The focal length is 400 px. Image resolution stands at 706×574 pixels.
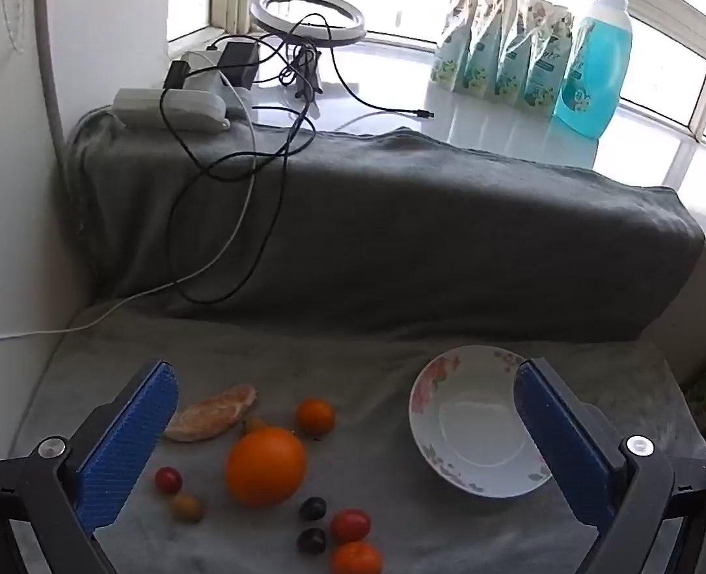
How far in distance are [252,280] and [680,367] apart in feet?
2.823

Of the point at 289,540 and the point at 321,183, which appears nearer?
the point at 289,540

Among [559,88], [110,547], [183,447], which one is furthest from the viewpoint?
[559,88]

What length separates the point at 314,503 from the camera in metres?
0.310

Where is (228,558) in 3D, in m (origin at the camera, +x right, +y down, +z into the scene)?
(-0.103, 0.233, 0.271)

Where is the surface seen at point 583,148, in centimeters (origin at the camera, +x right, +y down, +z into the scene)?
(39.7, -22.8, 57.5)

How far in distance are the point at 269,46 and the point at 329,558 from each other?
78.2 cm

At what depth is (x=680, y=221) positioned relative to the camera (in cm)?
40.9

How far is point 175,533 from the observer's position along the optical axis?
0.276 meters

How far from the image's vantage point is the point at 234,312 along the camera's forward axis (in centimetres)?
46.4

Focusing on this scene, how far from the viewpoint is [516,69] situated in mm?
624

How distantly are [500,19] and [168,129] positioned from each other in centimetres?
58.8

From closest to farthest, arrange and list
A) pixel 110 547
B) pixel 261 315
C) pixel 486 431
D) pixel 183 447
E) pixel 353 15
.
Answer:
pixel 110 547, pixel 183 447, pixel 486 431, pixel 261 315, pixel 353 15

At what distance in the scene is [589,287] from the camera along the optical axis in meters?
0.453

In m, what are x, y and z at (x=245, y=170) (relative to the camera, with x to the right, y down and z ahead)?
(-0.101, -0.108, 0.356)

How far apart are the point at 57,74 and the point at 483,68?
674 mm

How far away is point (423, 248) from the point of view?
415 millimetres

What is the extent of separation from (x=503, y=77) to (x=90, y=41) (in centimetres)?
68.4

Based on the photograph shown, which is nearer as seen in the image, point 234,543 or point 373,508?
point 234,543

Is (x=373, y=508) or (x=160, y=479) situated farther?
(x=373, y=508)

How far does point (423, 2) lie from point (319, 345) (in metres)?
0.954

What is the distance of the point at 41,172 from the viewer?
0.315 meters

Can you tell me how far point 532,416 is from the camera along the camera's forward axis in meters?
0.099
